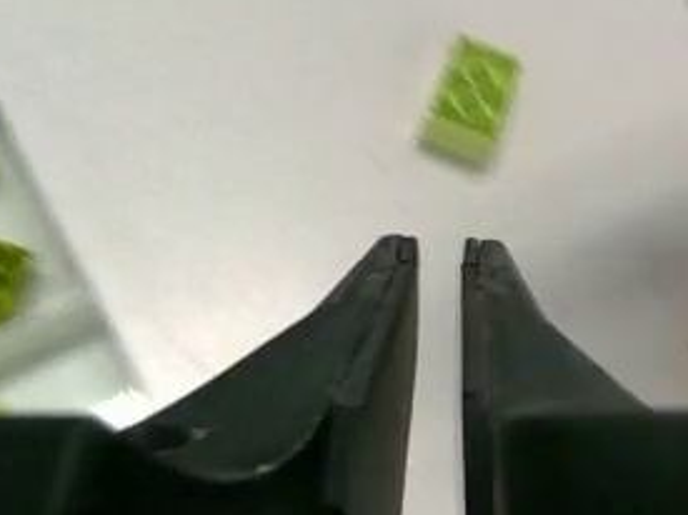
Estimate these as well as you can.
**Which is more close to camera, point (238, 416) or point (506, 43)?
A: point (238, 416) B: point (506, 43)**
A

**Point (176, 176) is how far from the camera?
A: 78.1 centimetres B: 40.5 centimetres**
B

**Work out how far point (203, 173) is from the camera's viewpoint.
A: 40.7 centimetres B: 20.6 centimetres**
A

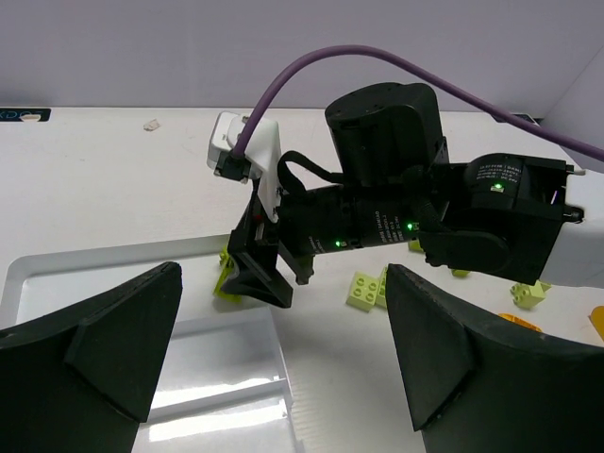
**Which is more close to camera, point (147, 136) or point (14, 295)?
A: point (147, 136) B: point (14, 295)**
B

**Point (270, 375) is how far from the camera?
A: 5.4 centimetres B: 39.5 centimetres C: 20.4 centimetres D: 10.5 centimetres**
B

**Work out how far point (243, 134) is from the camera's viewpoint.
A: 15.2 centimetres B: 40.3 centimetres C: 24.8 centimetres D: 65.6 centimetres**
C

